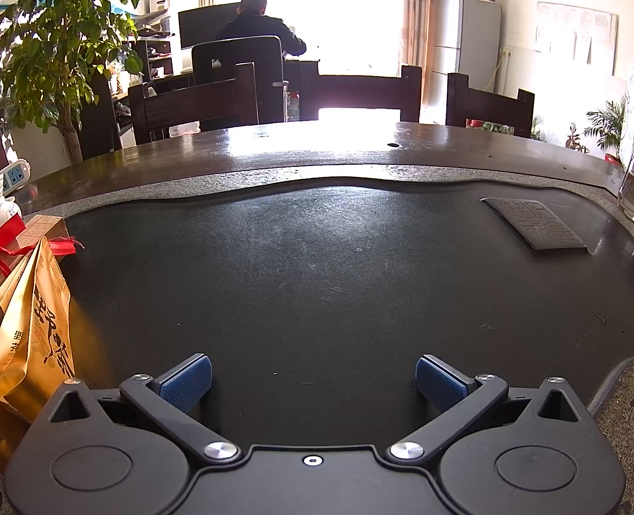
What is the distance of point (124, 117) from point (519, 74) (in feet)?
12.370

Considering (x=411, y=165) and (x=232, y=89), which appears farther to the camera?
(x=232, y=89)

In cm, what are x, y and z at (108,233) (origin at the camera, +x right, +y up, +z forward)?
(-21.4, 2.9, 27.6)

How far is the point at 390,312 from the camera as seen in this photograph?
19.0 cm

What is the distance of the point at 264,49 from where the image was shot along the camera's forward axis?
3.418 ft

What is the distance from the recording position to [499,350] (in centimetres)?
16.2

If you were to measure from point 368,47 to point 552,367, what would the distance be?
13.016 feet

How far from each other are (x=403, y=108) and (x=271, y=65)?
21.00 inches

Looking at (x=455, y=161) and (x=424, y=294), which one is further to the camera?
(x=455, y=161)

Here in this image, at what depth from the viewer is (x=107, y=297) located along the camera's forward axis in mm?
203

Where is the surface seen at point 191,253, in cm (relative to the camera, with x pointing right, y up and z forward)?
(-10.1, 0.4, 24.2)

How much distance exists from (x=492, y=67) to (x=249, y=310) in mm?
4074

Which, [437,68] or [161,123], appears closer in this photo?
[161,123]

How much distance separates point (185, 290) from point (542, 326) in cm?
25.0

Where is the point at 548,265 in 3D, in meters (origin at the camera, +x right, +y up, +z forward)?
(0.202, -0.003, 0.224)

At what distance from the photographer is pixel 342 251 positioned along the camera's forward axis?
24.1 cm

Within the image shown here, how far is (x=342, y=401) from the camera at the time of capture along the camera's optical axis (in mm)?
144

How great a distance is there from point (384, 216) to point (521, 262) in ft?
0.424

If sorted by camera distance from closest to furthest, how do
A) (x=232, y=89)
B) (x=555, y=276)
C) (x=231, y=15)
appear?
(x=555, y=276), (x=232, y=89), (x=231, y=15)

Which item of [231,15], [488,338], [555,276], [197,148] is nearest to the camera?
[488,338]

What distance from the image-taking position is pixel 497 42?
262.8 cm

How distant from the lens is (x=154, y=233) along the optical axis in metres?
0.270

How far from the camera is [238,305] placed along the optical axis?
0.197 m
